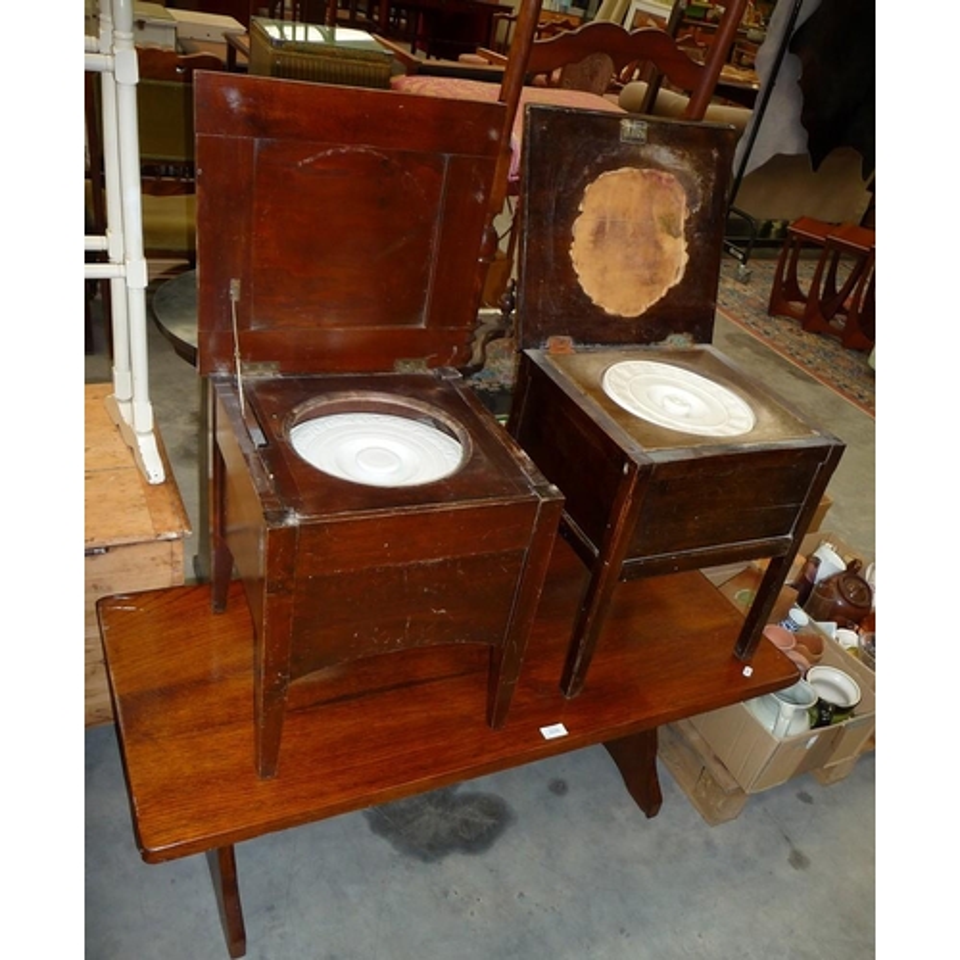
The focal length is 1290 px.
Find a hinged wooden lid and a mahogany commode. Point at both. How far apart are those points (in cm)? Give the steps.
Hinged wooden lid: at (336, 223), depth: about 197.8 cm
Mahogany commode: at (369, 356), depth: about 207.2 cm
Gap across the image: about 19.8 cm
Depth gap = 207.2 - 197.8 = 9.4 cm
Distance = sqrt(gap across the image^2 + depth gap^2) = sqrt(19.8^2 + 9.4^2) = 21.9 cm
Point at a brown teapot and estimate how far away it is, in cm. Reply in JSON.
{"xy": [841, 598], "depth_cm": 282.5}
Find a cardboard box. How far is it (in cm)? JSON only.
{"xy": [795, 751], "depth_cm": 249.0}
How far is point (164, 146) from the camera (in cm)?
375.5
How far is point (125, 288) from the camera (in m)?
2.29
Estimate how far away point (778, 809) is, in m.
2.61
